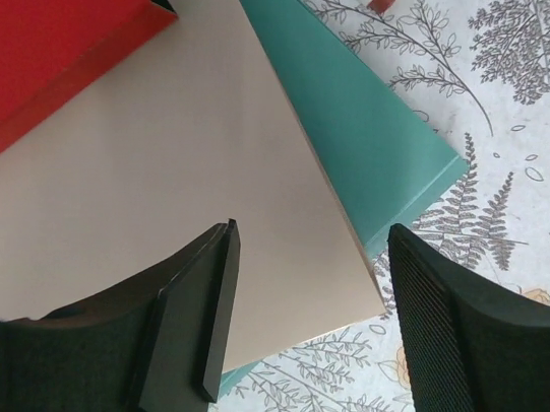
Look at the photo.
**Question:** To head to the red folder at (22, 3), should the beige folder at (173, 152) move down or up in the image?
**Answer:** up

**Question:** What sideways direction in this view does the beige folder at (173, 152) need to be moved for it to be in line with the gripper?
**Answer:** right

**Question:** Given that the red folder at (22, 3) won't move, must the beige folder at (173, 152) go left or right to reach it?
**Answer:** left

